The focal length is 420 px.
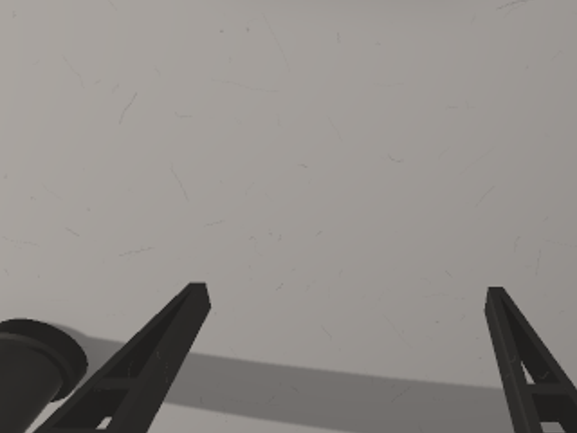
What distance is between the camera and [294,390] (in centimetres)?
44.6

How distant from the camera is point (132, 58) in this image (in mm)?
304

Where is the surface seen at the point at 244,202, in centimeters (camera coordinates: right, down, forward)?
(-2.9, -1.2, 34.4)

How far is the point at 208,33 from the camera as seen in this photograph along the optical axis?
282mm

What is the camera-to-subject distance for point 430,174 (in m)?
0.293

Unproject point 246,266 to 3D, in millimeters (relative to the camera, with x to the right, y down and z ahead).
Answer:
(-29, 39, 376)

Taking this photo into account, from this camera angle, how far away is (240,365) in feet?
1.448

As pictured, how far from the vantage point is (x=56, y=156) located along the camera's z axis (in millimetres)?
360

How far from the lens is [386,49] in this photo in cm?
25.6

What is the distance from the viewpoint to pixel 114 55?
1.004 ft

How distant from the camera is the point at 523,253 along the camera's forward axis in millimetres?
307
